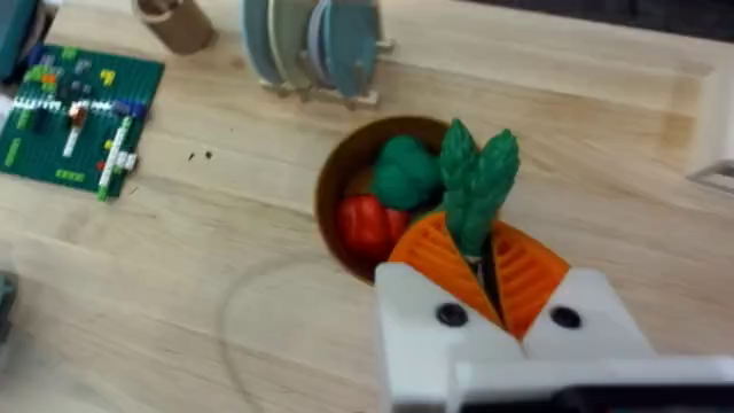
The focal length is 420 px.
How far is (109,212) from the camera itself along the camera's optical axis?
437 mm

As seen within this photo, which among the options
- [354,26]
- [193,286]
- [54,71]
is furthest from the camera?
[54,71]

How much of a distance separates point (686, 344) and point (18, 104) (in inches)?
27.91

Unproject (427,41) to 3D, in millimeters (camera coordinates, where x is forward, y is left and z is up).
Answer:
(451, -68, 182)

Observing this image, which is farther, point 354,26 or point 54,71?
point 54,71

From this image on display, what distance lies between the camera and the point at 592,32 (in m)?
0.43

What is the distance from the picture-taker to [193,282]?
411 mm

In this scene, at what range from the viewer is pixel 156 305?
0.41 metres

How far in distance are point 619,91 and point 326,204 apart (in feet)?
1.04

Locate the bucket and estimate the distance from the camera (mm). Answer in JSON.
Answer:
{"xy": [334, 200], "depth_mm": 352}

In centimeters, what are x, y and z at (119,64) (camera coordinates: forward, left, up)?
(47.5, 27.7, 16.6)

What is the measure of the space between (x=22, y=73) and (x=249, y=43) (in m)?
0.34

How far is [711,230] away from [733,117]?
99 millimetres

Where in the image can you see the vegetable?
(476, 189)

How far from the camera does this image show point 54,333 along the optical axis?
412 mm

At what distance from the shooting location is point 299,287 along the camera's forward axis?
399mm

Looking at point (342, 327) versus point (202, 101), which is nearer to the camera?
point (342, 327)

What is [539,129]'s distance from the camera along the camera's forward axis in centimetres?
41.4

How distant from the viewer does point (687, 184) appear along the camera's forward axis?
387 millimetres
